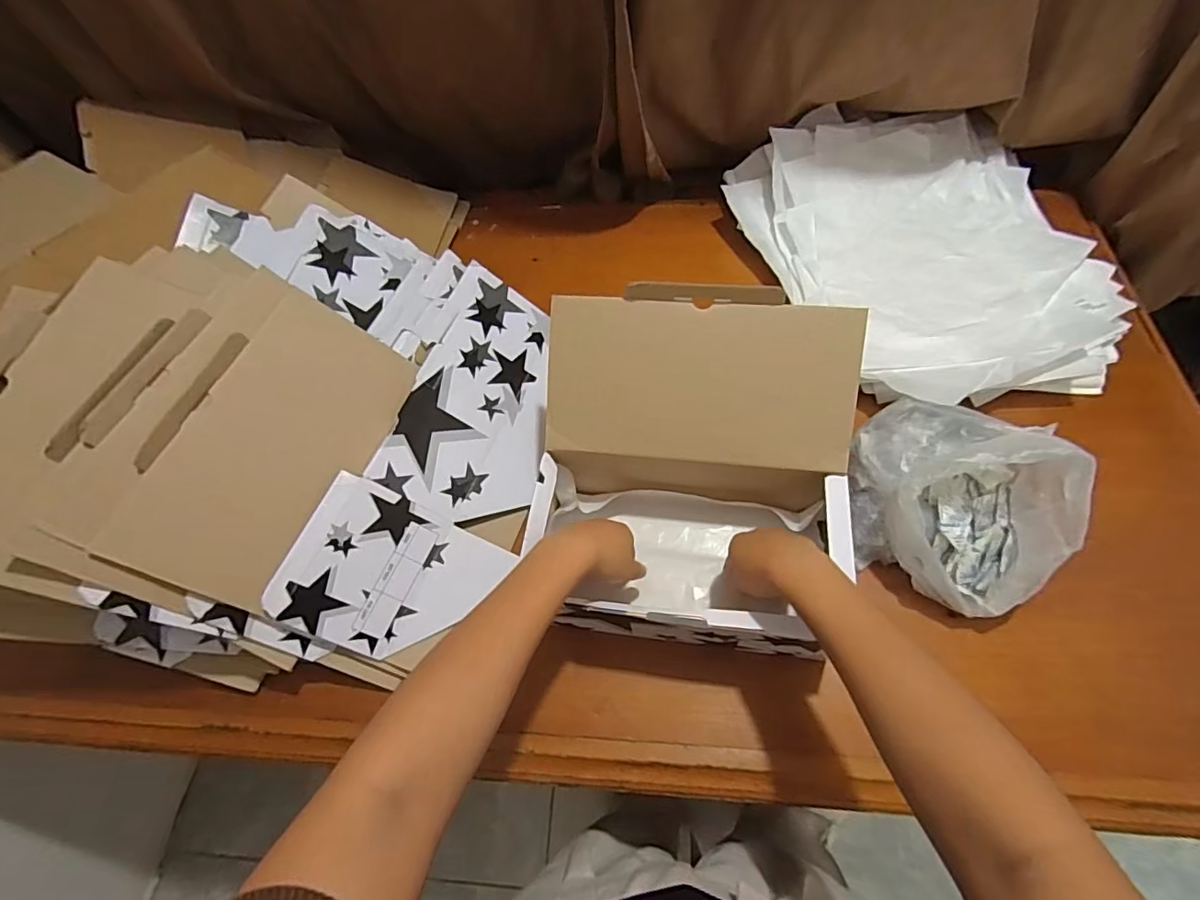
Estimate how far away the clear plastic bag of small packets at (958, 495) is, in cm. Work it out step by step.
Edges: (852, 507), (1092, 507)
Real size ≈ 22.6 cm
Size in the image = 1092 - 852 = 240 px
Focal length ≈ 550 px
Depth = focal length × real size / size in the image = 550 × 22.6 / 240 = 51.8 cm
